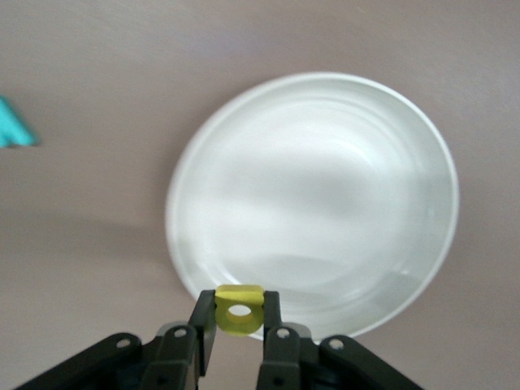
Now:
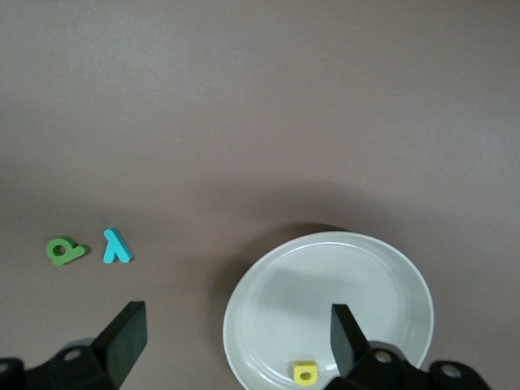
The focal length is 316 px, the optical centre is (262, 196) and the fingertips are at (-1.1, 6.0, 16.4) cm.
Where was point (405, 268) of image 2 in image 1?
[419, 131]
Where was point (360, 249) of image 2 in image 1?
[355, 109]
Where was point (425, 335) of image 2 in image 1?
[445, 223]
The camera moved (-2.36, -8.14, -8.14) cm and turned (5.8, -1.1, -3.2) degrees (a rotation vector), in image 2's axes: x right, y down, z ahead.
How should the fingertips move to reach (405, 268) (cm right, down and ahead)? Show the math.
Match in image 1: (419, 131)
Lens distortion: small
Corrected for the turn = (419, 131) rotated by (-5.8, 1.1, 3.2) degrees = (427, 172)
Shift in y = 172 − 268 = -96 px
Pixels from centre = 172 − 196 = -24 px
Depth = (focal length × move down − pixels from centre × move ahead) / shift = (316 × (-8.14) − (-24) × (-8.14)) / (-96) = (-2572.24 − 195.36) / (-96) = -2767.6 / (-96) = 28.8 cm
Right of the camera ≈ 13.2 cm
Down from the camera ≈ 6.7 cm
Offset = (right, down, depth) − fingertips = (13.2, 6.7, 28.8) − (-1.1, 6.0, 16.4) = (14.3, 0.7, 12.4) cm
Between the fingers? no
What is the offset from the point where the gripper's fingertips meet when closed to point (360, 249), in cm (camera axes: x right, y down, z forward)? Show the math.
Match in image 1: (355, 109)
Lens distortion: small
Corrected for the turn = (355, 109) rotated by (-5.8, 1.1, 3.2) degrees = (363, 148)
Shift in y = 148 − 249 = -101 px
Pixels from centre = 148 − 196 = -48 px
Depth = (focal length × move down − pixels from centre × move ahead) / shift = (316 × (-8.14) − (-48) × (-8.14)) / (-101) = (-2572.24 − 390.72) / (-101) = -2962.96 / (-101) = 29.3 cm
Right of the camera = (x − centre x) × depth / focal length = (360 − 262) × 29.3 / 316 = 9.1 cm
Down from the camera = (y − centre y) × depth / focal length = (249 − 196) × 29.3 / 316 = 4.9 cm
Offset = (right, down, depth) − fingertips = (9.1, 4.9, 29.3) − (-1.1, 6.0, 16.4) = (10.2, -1.1, 12.9) cm
Between the fingers? no
